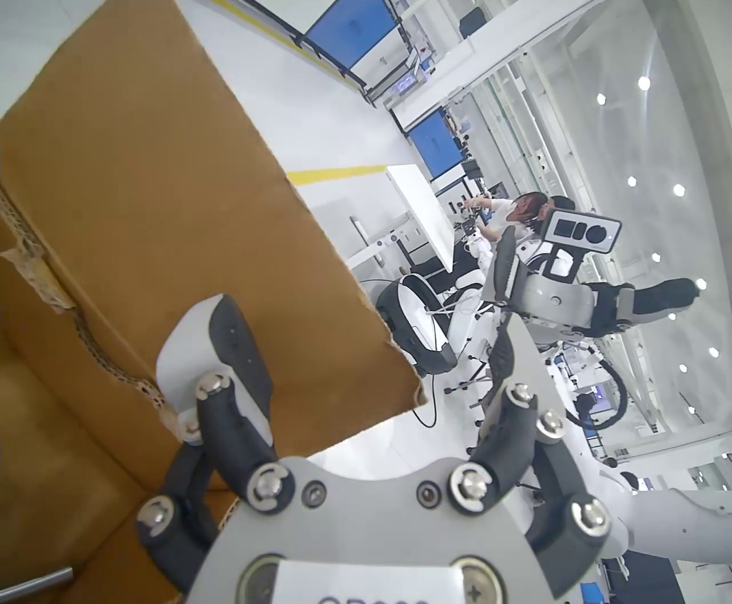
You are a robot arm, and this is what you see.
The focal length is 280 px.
Quick one: depth of the surface at (309, 153)?
The surface at (309, 153) sits about 2.16 m away.
The surface at (458, 126): less than 9 m from camera?
yep
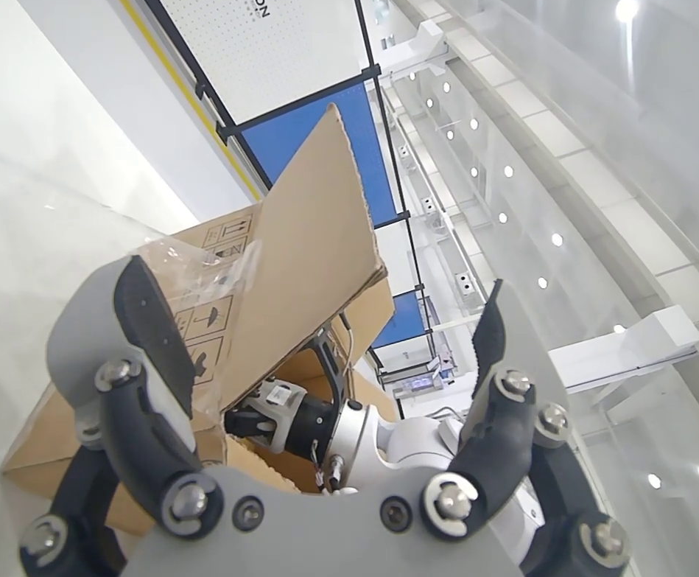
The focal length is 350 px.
Quick one: depth of the surface at (156, 19)?
The surface at (156, 19) sits about 1.78 m away.
The surface at (608, 444): less than 3 m from camera?
nope
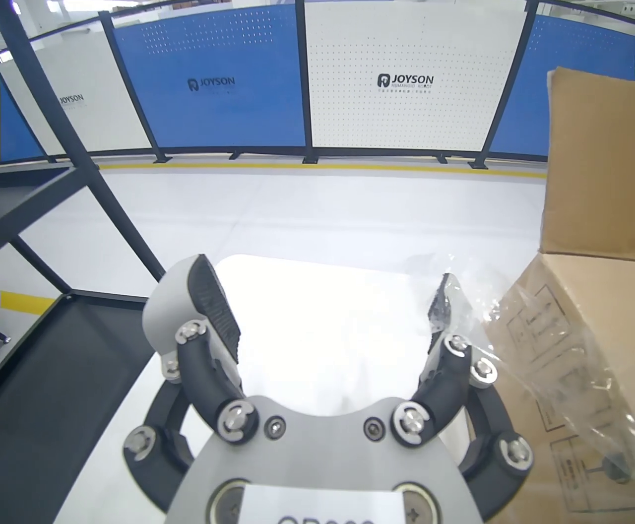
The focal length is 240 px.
Quick one: depth of the surface at (569, 139)?
The surface at (569, 139) sits about 0.14 m away.
The surface at (82, 382): less than 0.3 m from camera?
nope
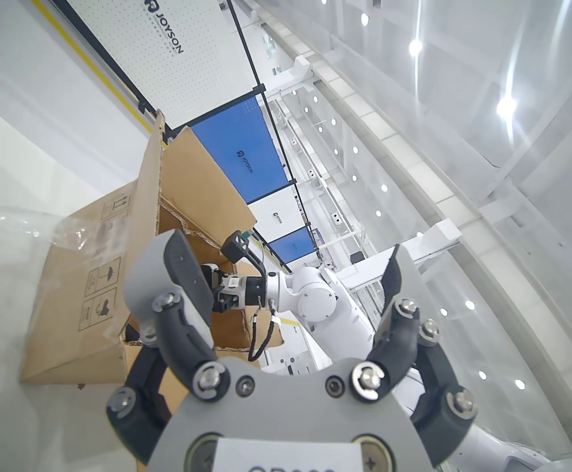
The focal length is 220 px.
Quick one: depth of the surface at (477, 321)?
The surface at (477, 321) sits about 5.39 m away.
The surface at (410, 63): less than 3 m from camera?
nope
